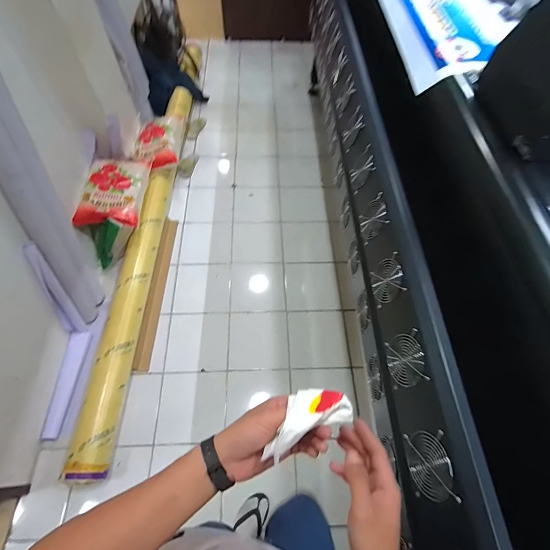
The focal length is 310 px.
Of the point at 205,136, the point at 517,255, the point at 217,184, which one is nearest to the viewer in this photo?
the point at 517,255

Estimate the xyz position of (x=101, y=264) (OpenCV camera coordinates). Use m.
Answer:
(-0.969, -0.057, 1.746)

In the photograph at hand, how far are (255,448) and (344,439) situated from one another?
131mm

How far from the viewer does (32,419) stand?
4.198 feet

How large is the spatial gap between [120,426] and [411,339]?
51.87 inches

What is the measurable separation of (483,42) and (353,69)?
16.43 inches

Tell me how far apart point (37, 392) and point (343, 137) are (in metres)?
1.608

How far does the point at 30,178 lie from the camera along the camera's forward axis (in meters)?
1.331

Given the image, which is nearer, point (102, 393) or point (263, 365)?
point (102, 393)

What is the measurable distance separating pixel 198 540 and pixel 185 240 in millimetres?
1626

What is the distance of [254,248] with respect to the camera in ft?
6.262

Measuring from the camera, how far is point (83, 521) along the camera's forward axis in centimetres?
33.7

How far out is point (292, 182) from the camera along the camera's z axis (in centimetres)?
230.8

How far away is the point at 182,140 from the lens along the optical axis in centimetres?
236.9

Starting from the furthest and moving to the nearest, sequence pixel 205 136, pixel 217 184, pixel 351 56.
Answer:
1. pixel 205 136
2. pixel 217 184
3. pixel 351 56

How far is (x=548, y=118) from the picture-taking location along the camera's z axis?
65.7 cm

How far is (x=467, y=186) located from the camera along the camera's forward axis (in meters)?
0.828

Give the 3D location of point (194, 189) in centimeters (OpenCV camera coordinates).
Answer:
(-54.8, -58.3, 213.2)

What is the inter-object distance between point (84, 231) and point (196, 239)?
59.9 centimetres

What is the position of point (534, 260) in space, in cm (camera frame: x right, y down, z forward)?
(51.7, -2.9, 62.1)

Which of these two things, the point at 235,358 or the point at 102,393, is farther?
the point at 235,358

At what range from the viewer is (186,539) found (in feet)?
1.636

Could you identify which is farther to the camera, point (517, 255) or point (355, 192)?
point (355, 192)
